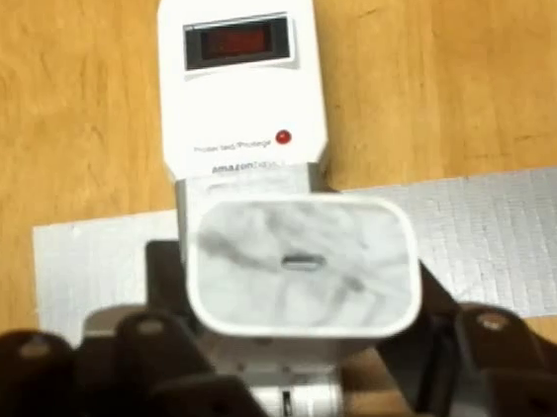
Input: So how far away from us is the adapter at 305,276 in this picture (inches)? Number only.
Output: 5.6
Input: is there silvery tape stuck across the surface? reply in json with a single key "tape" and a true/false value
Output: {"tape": true}
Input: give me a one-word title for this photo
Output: gripper
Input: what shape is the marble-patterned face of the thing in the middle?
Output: a rounded rectangle
Input: From the camera's point of view, which is nearer: the point at 222,47 or the point at 43,44?
Output: point at 222,47
Input: Distance of the point at 309,209 from the lens (inches)? Number only.
Output: 5.8
Input: Nearer to camera: the point at 520,351, or the point at 355,58?
Output: point at 520,351
